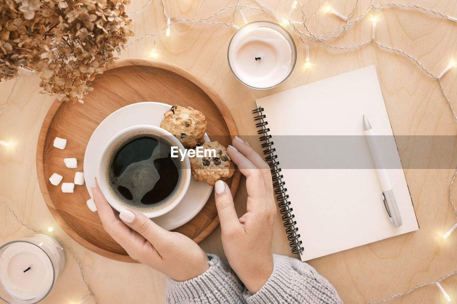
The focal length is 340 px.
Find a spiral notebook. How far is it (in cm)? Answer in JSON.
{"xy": [326, 170], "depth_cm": 43.1}
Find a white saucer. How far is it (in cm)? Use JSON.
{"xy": [144, 118], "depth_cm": 39.6}
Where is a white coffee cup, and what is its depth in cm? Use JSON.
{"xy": [103, 168], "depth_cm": 36.0}
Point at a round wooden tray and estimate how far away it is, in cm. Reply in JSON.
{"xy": [87, 119], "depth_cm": 41.4}
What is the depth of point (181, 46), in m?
0.437
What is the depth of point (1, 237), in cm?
44.2
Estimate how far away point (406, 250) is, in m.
0.435
